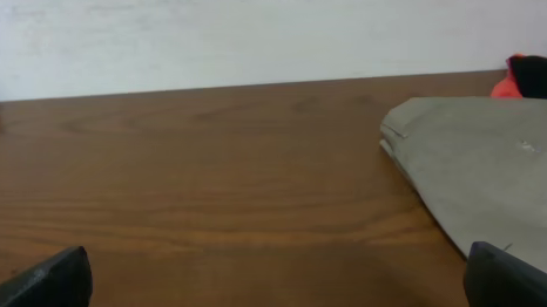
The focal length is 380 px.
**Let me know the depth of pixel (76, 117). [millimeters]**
Roughly 563 millimeters from the viewpoint.

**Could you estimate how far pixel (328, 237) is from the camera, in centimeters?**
Approximately 32.9 centimeters.

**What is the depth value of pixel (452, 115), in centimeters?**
About 38.5 centimeters from the camera.

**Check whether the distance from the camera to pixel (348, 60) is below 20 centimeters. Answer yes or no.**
No

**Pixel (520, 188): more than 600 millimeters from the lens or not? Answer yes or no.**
No

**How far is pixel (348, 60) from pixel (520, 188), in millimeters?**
It's about 321 millimeters.

